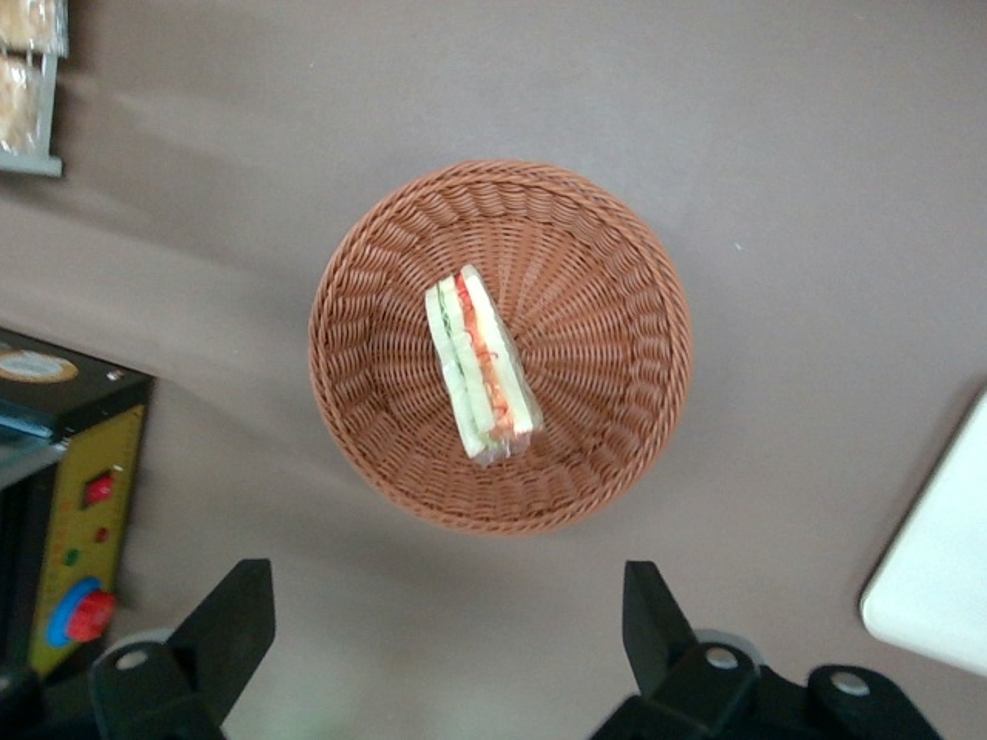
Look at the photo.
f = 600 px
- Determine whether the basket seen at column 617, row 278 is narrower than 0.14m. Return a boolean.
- False
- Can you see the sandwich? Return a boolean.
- True
